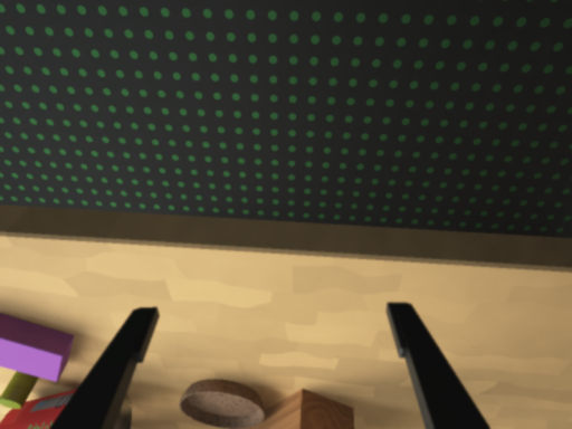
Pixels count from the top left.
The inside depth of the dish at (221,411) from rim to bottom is 10 millimetres.
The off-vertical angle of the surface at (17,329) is 0 deg.
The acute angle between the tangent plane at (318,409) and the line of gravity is 0 deg.
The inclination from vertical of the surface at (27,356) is 90 deg.
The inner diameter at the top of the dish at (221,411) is 79 millimetres.
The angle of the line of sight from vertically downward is 41 deg.
